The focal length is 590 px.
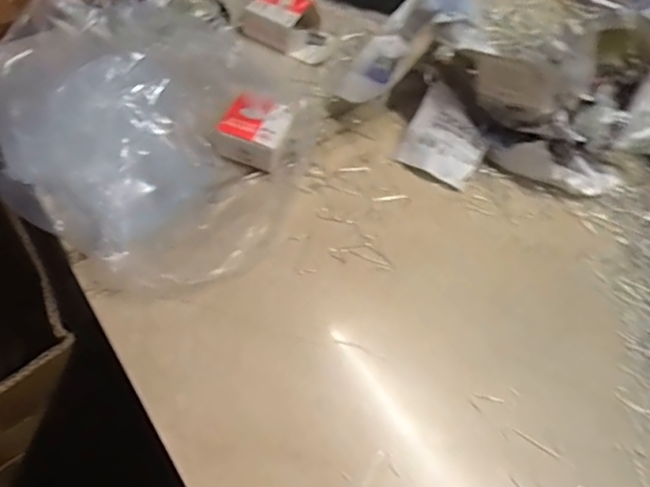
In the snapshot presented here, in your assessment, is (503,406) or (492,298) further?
(492,298)

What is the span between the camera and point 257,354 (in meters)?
0.404

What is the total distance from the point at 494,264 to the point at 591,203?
11.7cm

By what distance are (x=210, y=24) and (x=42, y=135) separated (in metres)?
0.206

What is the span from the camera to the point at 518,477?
389mm

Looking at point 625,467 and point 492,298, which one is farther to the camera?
point 492,298

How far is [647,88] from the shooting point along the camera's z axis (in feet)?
1.658

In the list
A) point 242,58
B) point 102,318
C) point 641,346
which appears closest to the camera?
point 102,318

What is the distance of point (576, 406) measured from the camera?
0.421 m

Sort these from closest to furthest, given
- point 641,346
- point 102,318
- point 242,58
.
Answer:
point 102,318 → point 641,346 → point 242,58

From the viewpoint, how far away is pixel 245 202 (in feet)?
1.541

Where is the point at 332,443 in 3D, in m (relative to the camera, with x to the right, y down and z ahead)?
(0.004, 0.129, 0.379)

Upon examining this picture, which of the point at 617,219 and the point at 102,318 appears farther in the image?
the point at 617,219

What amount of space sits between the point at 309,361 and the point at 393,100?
291 millimetres

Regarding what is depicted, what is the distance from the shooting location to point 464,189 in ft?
1.686

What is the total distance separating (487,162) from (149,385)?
0.338 meters

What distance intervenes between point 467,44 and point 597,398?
293 mm

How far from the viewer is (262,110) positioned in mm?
488

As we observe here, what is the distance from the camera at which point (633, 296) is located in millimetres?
479

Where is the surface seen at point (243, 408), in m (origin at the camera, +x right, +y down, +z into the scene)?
(-0.054, 0.109, 0.384)

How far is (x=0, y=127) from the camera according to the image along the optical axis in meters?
0.445

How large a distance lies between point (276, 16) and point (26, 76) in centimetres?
23.9

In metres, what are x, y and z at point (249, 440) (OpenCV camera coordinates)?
(-0.049, 0.126, 0.375)
